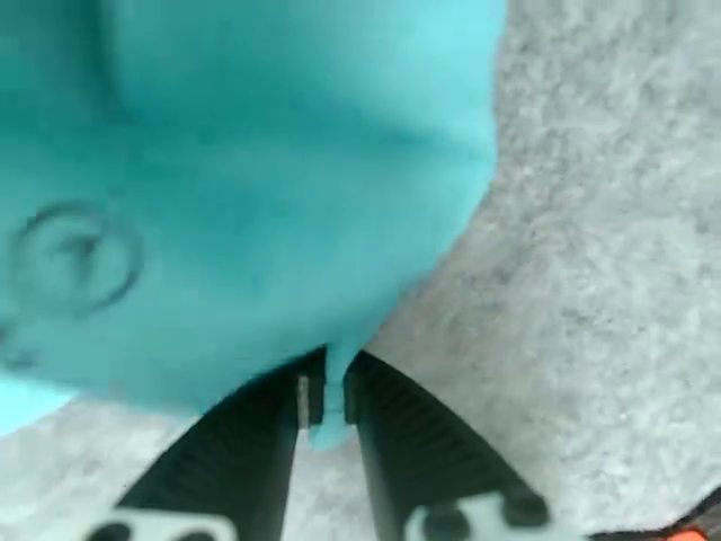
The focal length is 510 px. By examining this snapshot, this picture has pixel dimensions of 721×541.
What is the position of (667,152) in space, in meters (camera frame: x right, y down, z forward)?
(0.062, -0.022, 0.101)

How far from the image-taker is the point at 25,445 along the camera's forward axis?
150 mm

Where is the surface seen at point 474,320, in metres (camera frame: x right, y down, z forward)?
(0.032, 0.014, 0.131)

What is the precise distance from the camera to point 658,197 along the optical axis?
0.356ft

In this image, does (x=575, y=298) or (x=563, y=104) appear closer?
(x=563, y=104)

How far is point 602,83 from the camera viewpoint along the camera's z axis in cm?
9.1

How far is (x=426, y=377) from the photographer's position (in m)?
0.14

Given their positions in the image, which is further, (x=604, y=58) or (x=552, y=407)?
(x=552, y=407)

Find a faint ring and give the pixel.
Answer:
[72,257]

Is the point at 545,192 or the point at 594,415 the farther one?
the point at 594,415

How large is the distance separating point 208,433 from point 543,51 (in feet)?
0.30

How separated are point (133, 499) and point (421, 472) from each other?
0.156ft

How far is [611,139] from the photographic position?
9.8 centimetres

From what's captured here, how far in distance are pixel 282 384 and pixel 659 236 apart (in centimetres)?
9.1

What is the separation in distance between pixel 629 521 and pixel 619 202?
0.14m

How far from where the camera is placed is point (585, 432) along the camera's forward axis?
166 mm

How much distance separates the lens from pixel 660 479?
0.18m

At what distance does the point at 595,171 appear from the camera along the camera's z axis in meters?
0.10
